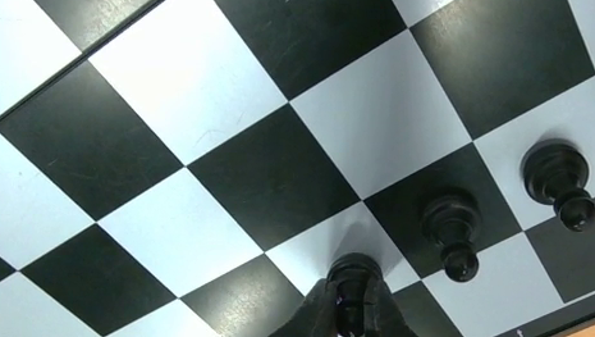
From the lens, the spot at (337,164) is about 137 millimeters away.
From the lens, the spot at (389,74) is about 124 millimeters away.
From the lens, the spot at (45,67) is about 133 millimeters away.
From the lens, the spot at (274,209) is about 145 millimeters away.
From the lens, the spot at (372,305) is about 130 millimeters away.
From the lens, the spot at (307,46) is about 123 millimeters away.
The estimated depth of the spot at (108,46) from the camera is 129 millimeters.
